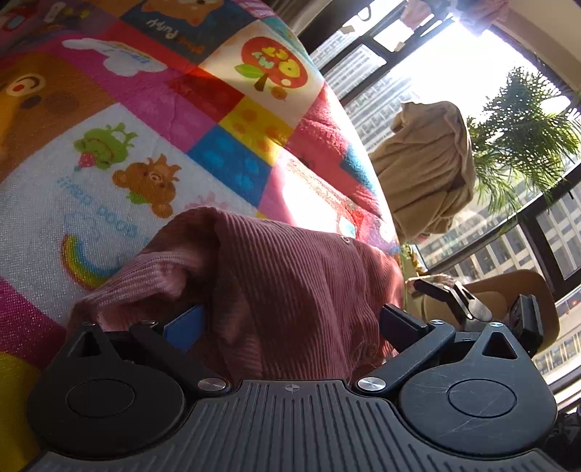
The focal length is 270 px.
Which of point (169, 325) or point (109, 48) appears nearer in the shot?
point (169, 325)

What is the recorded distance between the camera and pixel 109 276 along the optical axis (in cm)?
13.7

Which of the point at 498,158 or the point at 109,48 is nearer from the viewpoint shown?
the point at 109,48

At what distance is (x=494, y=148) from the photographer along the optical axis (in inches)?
55.33

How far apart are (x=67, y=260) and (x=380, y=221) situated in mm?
448

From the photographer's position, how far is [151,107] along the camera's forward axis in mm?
243

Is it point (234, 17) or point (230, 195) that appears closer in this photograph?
point (230, 195)

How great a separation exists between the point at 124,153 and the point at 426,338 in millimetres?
242

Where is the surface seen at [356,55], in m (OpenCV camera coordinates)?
(0.772, -2.170, 2.586)

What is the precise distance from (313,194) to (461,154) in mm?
836

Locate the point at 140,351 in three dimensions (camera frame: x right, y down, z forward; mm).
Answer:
(-52, 38, 78)

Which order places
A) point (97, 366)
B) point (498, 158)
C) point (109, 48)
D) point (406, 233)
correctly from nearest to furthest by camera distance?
point (97, 366) < point (109, 48) < point (406, 233) < point (498, 158)

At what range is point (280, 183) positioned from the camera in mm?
350

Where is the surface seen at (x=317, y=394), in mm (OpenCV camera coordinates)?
(6, 37, 58)

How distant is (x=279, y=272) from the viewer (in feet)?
0.52

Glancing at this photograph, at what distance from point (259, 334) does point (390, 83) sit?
293.2cm

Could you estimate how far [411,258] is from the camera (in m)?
1.88

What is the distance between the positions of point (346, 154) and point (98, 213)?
401mm

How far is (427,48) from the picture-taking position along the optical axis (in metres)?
2.00

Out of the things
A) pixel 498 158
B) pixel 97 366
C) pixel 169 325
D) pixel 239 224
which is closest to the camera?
pixel 97 366

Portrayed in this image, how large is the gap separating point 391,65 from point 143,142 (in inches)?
114.41

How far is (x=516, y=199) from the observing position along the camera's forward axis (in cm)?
143.0

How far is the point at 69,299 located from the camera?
0.11 metres
